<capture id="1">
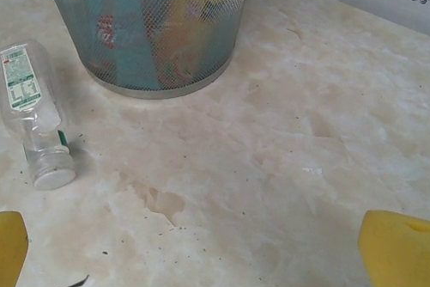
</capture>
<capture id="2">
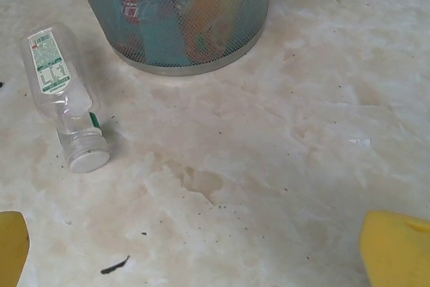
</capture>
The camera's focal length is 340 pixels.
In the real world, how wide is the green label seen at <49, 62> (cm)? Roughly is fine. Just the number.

3

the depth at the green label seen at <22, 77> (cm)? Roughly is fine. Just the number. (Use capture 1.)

35

